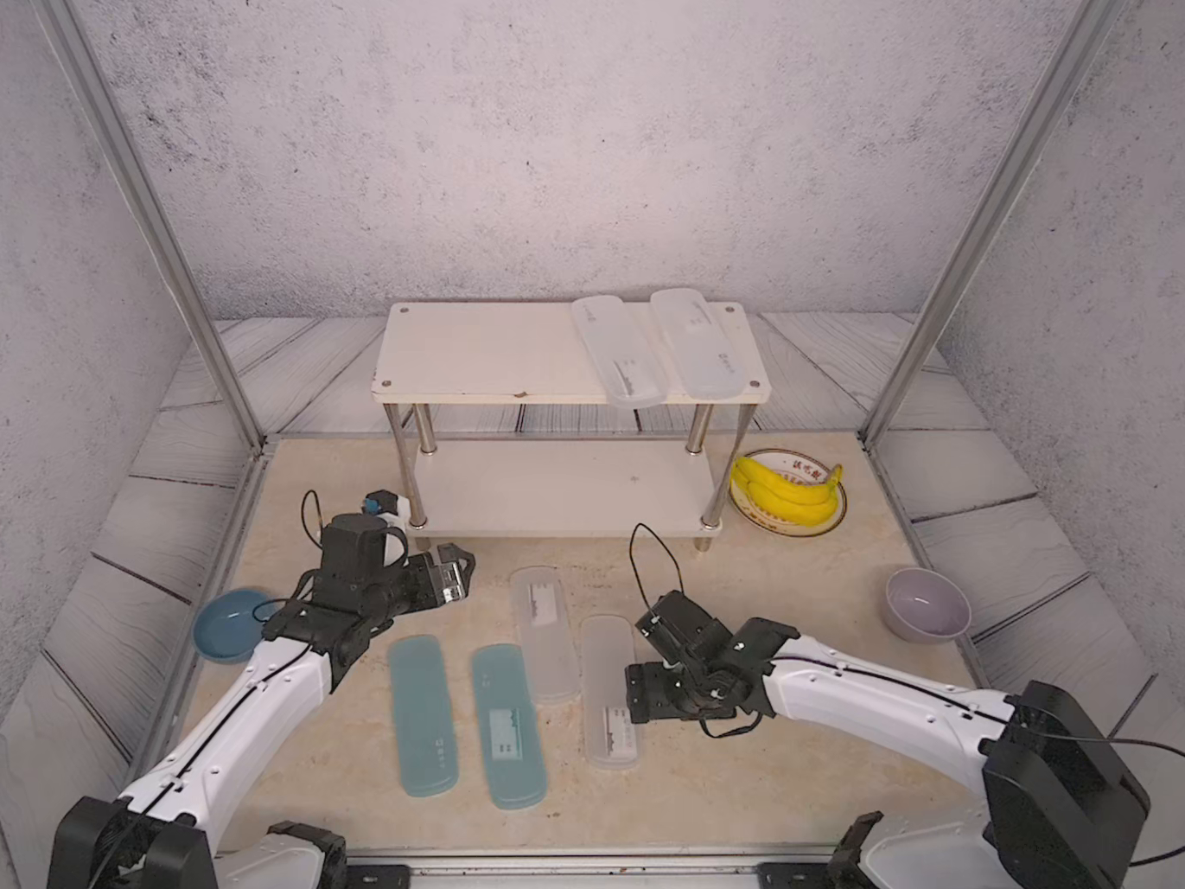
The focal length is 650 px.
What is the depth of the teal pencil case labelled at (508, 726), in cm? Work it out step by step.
True size ≈ 22.8 cm
Edge pixels: (497, 642), (520, 811)
Size in pixels = sqrt((520 - 497)^2 + (811 - 642)^2) = 171 px
Depth = focal length * true size / size in pixels = 650 * 22.8 / 171 = 86.7 cm
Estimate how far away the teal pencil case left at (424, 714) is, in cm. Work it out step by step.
True size ≈ 22.3 cm
Edge pixels: (414, 634), (433, 795)
Size in pixels = sqrt((433 - 414)^2 + (795 - 634)^2) = 162 px
Depth = focal length * true size / size in pixels = 650 * 22.3 / 162 = 89.5 cm
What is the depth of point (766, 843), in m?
0.793
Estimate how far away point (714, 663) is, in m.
0.619
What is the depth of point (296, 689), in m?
0.538
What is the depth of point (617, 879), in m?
0.773
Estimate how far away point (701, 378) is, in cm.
81.6
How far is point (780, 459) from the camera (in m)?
1.183
